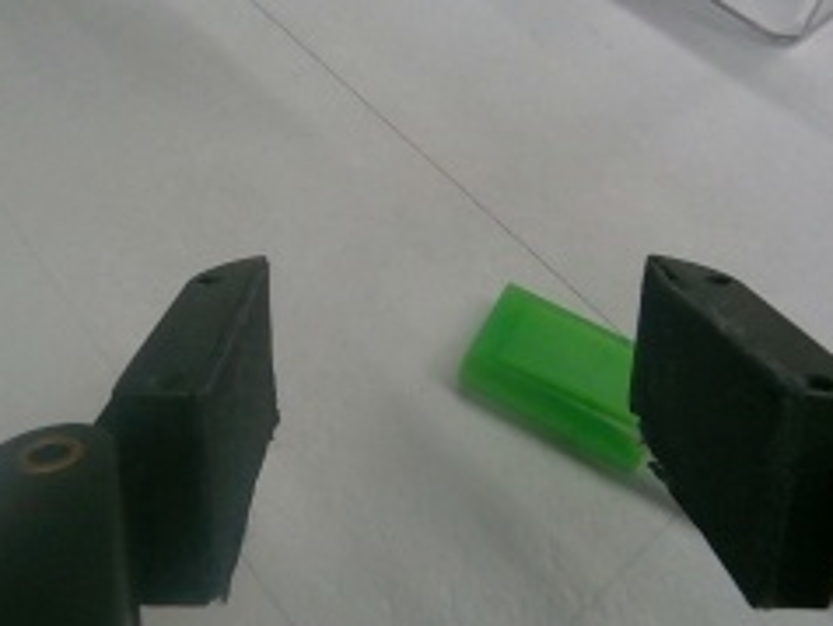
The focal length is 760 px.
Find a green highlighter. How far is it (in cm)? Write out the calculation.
Position in the image: (544, 365)
Edges: (543, 430), (594, 327)
Apparent size = √((594 − 543)² + (430 − 327)²) = 115 px
True size ≈ 2.3 cm
Distance = focal length × true size ÷ apparent size = 760 × 2.3 ÷ 115 = 15.2 cm
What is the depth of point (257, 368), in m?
0.09
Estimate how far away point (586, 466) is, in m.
0.15
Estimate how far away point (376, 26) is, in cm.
22.2
